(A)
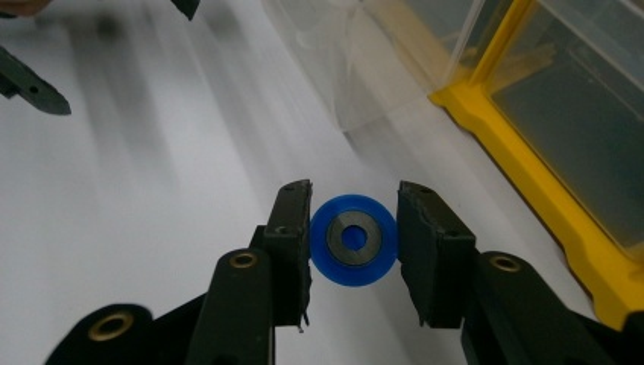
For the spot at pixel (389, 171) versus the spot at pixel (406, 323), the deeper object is the spot at pixel (389, 171).
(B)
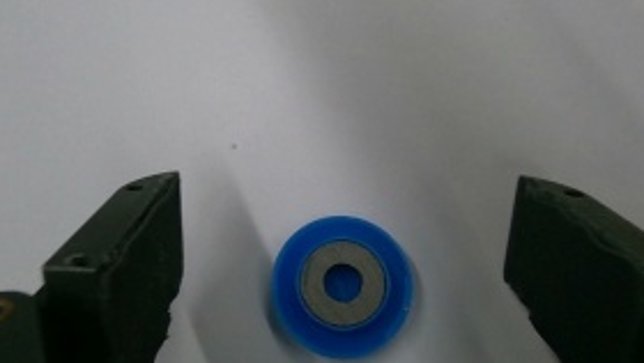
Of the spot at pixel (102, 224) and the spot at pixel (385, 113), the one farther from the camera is the spot at pixel (385, 113).
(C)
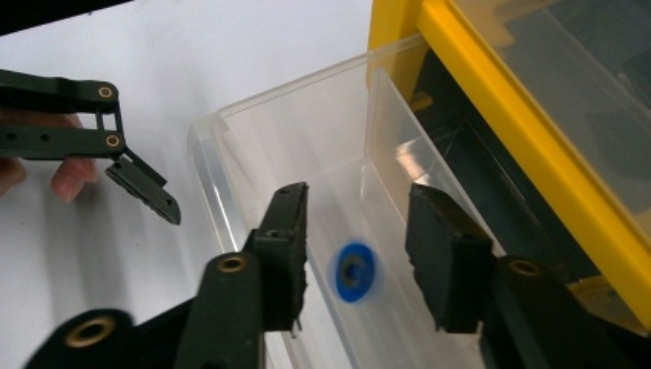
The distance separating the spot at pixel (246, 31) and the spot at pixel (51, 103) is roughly 17 cm.
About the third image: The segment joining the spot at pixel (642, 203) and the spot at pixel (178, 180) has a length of 23 cm.
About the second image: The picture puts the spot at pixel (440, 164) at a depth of 12 cm.
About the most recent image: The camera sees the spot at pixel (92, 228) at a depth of 21 cm.
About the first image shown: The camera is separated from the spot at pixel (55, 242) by 19 cm.
